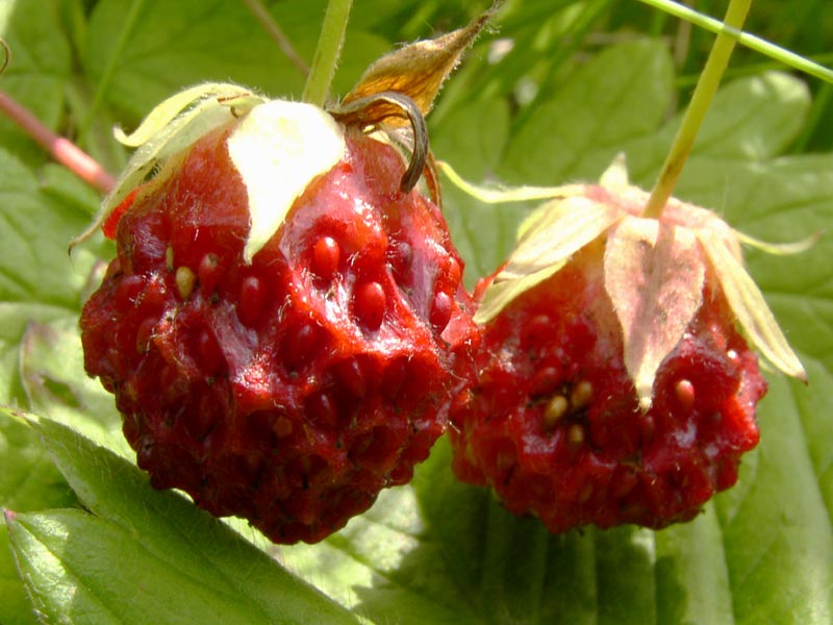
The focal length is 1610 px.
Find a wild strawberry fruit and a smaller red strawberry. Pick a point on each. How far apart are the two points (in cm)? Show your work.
Wild strawberry fruit: at (277, 310), depth: about 5.2 cm
Smaller red strawberry: at (615, 364), depth: about 5.9 cm
Difference in the image plane: about 1.2 cm
Depth difference = 5.9 - 5.2 = 0.7 cm
Distance = sqrt(difference in the image plane^2 + depth difference^2) = sqrt(1.2^2 + 0.7^2) = 1.4 cm
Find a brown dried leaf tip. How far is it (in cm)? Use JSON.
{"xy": [408, 76], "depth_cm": 5.6}
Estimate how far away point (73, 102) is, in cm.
8.2
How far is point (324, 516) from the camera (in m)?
0.06
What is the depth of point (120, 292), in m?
0.05
